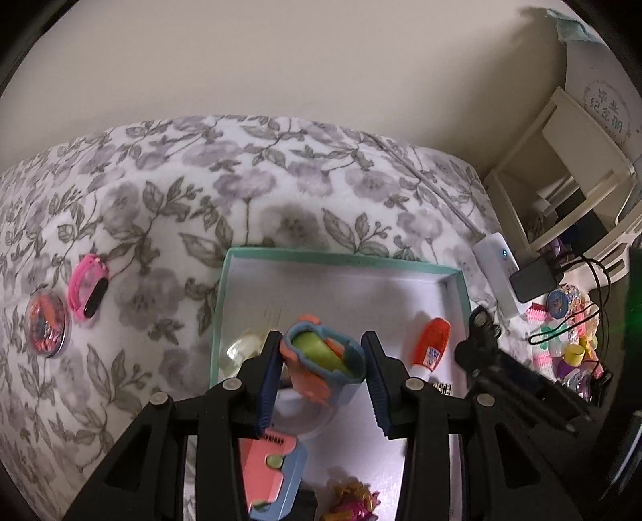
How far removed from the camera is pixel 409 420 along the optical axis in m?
0.062

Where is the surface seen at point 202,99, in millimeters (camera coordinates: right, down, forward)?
(-183, -275, 279)

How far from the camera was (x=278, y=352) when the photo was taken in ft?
0.326

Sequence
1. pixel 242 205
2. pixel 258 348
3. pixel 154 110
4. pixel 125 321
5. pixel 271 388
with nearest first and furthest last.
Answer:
pixel 271 388
pixel 258 348
pixel 125 321
pixel 242 205
pixel 154 110

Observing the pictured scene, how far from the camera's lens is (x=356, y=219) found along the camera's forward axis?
0.266 metres

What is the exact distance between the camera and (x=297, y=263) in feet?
0.698

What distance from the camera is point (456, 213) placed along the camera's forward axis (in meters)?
0.312

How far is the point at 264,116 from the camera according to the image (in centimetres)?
31.8

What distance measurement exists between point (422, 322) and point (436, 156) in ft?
1.027

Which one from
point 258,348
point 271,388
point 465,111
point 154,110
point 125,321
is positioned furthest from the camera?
point 465,111

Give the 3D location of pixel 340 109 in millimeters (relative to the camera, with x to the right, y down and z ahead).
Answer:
(33, -263, 327)

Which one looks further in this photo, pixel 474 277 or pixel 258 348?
pixel 474 277

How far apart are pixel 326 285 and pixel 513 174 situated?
54.1 cm

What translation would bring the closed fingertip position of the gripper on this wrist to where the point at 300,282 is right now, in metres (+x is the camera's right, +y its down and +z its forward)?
(-0.017, -0.028, 0.088)

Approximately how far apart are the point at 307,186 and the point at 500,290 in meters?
0.279

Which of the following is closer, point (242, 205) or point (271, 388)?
point (271, 388)

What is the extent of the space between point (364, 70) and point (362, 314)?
1.126 feet

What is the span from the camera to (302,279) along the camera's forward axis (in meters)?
0.220

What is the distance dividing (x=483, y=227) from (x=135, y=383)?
0.480 m

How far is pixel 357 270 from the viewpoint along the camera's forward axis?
22.8 cm

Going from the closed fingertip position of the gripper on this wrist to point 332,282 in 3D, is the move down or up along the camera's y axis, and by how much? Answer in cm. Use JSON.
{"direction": "up", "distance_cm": 2.9}

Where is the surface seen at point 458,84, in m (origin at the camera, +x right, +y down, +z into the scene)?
(0.229, -0.317, 0.267)

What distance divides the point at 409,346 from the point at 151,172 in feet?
1.164

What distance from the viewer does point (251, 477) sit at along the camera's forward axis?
11.2 cm

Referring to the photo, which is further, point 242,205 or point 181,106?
point 181,106

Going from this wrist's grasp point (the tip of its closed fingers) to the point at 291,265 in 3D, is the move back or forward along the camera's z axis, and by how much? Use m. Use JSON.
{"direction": "forward", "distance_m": 0.084}

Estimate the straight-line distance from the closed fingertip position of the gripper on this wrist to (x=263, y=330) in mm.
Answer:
81
